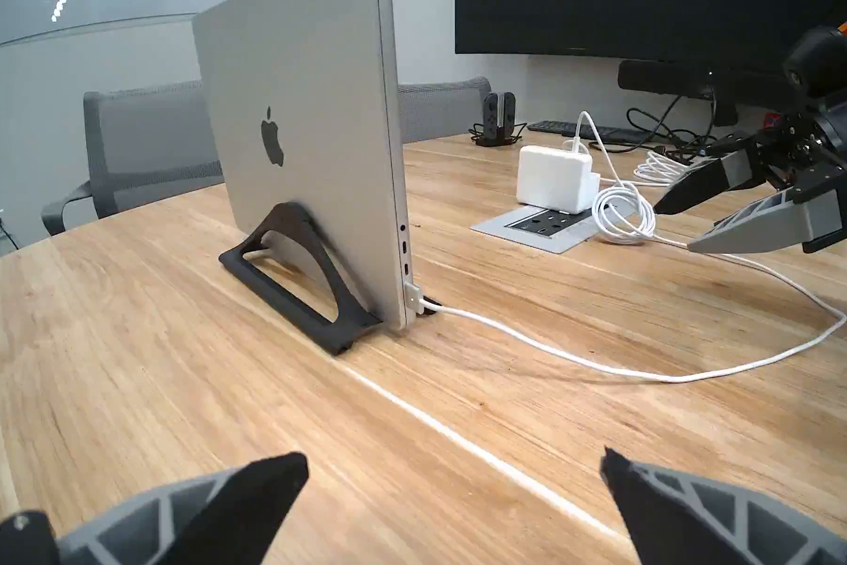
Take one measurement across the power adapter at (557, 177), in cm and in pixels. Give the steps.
Physical size ≈ 7.5 cm
Edge pixels: (552, 209), (562, 149)
Size in pixels = √((562 - 552)² + (209 - 149)²) = 61 px
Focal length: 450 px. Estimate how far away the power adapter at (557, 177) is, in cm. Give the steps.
Distance from the camera = focal length · physical size / size in pixels = 450 · 7.5 / 61 = 55.3 cm
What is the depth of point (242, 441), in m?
0.241
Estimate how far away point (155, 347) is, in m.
0.318
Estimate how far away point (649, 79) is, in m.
1.053
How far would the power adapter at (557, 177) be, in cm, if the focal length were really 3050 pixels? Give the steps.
Distance from the camera = focal length · physical size / size in pixels = 3050 · 7.5 / 61 = 375.0 cm
